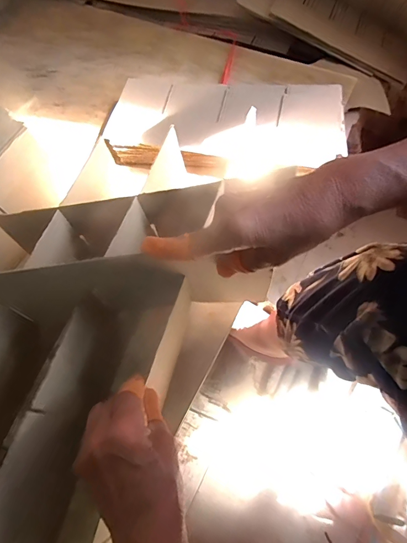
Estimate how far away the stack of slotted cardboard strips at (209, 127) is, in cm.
58.3
